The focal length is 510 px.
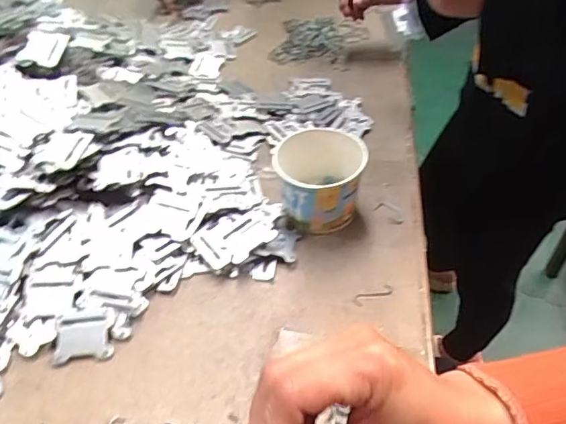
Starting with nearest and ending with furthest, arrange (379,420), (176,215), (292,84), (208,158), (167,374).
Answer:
(379,420) → (167,374) → (176,215) → (208,158) → (292,84)

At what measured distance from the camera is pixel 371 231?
534mm

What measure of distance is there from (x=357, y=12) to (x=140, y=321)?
22.38 inches

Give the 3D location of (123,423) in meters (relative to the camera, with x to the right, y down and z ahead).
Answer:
(-0.125, 0.166, 0.396)

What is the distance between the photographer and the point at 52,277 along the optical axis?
0.472m

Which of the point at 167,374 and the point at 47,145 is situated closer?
the point at 167,374

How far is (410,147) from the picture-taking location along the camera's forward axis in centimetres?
63.4

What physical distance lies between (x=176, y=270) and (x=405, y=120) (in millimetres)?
375

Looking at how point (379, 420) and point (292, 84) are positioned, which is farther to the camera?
point (292, 84)

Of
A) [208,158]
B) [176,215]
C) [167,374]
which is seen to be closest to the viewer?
[167,374]

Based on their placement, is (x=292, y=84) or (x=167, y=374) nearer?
(x=167, y=374)

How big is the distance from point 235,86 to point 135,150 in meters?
0.239

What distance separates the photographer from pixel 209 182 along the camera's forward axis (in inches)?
21.73

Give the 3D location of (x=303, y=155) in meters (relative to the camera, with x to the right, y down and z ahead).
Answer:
(0.022, -0.062, 0.549)

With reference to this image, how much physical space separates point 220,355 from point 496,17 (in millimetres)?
465

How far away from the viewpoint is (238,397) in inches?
16.08

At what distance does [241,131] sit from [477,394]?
18.06 inches

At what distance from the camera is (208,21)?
0.881 metres

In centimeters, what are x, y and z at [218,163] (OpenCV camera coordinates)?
(-7.5, -5.7, 59.0)

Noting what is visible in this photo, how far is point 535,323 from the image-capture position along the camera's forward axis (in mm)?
1371

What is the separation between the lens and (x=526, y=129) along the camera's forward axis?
622 mm

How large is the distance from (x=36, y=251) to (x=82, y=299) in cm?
7.0

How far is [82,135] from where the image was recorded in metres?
0.519
